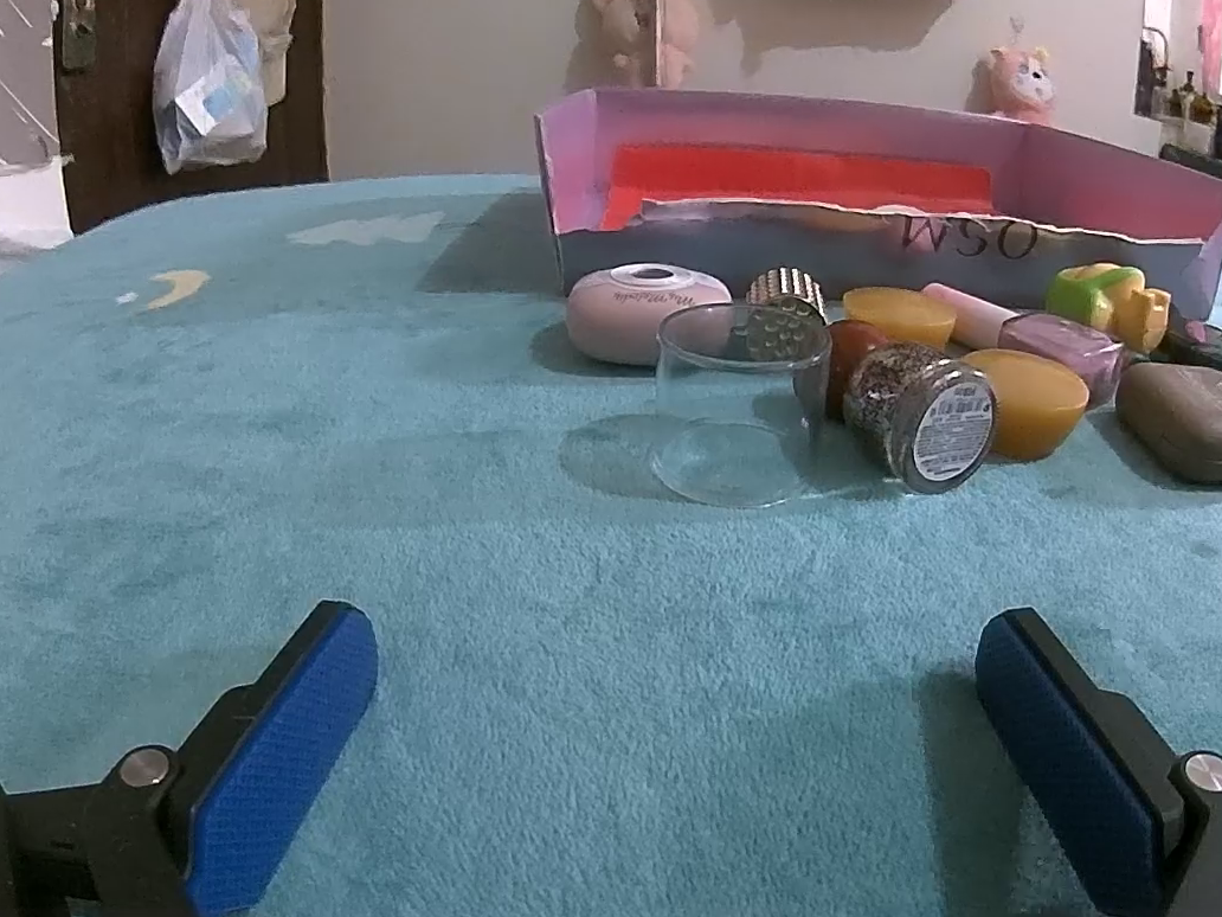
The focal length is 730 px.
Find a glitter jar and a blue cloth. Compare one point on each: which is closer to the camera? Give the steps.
Glitter jar: at (918, 410), depth ≈ 15.1 cm
Blue cloth: at (675, 853), depth ≈ 8.2 cm
Compare the depths: 8.2 < 15.1
Closer: blue cloth
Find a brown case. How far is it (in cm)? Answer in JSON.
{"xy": [1208, 431], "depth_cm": 15.4}
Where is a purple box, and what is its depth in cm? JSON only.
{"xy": [1069, 196], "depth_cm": 40.9}
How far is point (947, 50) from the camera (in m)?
1.272
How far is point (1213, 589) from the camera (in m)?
0.123
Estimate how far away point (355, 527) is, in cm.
14.2
